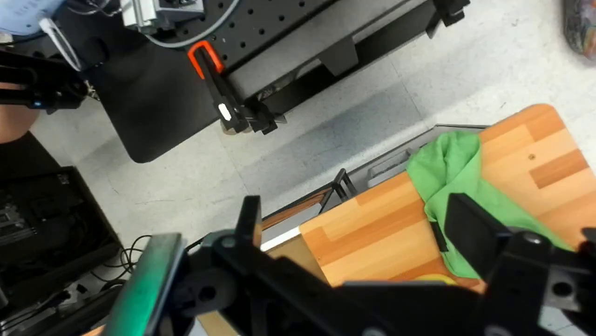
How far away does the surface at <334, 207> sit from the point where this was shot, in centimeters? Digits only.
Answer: 54.9
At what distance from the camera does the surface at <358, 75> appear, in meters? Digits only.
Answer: 1.075
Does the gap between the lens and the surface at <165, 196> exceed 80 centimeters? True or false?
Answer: true
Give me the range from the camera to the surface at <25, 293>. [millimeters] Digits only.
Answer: 1023
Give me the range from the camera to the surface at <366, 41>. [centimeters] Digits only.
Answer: 101.4
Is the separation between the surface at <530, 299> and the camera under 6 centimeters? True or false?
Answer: false
